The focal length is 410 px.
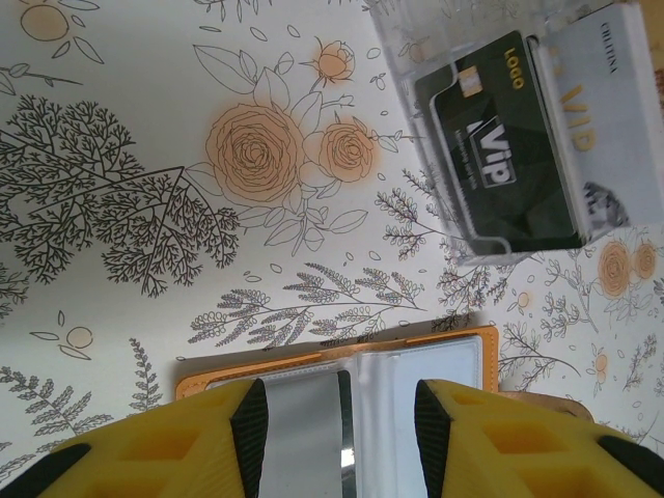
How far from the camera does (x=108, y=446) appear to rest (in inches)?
2.44

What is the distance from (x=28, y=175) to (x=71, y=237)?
2.2 centimetres

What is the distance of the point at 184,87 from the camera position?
0.148 m

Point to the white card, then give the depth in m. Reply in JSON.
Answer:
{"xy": [597, 105], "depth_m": 0.164}

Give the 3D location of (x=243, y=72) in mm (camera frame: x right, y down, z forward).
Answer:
(-36, -70, 158)

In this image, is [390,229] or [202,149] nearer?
[202,149]

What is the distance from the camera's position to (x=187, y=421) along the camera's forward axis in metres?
0.070

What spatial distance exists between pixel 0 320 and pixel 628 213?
23.9cm

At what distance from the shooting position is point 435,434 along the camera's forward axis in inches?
3.10

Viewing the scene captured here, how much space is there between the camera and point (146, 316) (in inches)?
5.64

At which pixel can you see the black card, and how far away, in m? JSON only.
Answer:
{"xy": [508, 165], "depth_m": 0.177}

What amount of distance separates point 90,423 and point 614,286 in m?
0.316

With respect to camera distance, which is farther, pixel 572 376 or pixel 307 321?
pixel 572 376

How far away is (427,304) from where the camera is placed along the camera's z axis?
203mm

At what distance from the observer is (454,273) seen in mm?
210

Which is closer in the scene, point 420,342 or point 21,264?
point 21,264

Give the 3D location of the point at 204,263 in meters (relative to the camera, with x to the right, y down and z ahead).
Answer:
(-0.049, 0.005, 0.152)

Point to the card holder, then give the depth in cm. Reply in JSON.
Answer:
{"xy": [300, 365], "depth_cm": 16.4}

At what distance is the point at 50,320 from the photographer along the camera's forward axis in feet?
0.426

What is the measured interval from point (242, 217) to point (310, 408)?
80 mm
